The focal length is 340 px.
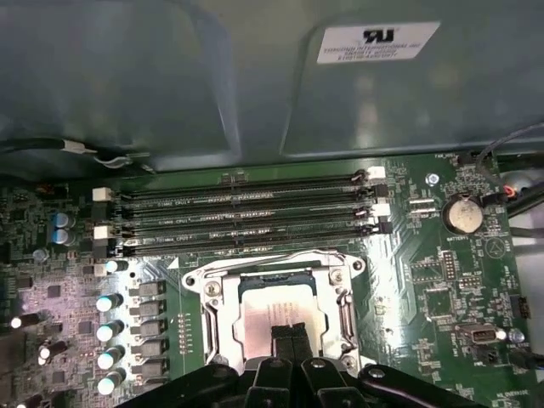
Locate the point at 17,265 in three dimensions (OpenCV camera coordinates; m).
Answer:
(-0.140, 0.032, 0.184)

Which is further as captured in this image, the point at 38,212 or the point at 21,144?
the point at 38,212

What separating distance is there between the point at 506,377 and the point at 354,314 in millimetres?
95

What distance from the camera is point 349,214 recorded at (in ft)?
0.634

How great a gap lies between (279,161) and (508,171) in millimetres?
156

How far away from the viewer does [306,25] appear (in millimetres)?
83

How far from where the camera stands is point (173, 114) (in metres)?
0.130

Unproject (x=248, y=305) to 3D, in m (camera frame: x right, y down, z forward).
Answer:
(-0.012, 0.052, 0.180)

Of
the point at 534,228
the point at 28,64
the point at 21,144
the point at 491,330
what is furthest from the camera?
the point at 534,228

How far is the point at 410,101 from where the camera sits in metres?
0.133

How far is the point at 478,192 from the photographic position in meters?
0.202

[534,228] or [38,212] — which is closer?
[38,212]

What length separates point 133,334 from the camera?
0.182 metres

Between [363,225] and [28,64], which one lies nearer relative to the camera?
[28,64]

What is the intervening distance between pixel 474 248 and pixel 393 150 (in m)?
0.076

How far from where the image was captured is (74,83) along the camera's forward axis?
0.103 metres

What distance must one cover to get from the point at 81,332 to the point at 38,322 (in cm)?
2.4

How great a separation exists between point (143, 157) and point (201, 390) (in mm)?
125

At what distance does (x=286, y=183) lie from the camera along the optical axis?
0.195m

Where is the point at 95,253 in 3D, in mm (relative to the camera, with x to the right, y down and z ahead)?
(-88, 23, 170)

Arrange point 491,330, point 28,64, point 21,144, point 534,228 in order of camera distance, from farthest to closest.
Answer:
point 534,228
point 491,330
point 21,144
point 28,64

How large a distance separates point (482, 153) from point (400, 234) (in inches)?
2.50

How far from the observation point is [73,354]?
0.588 ft
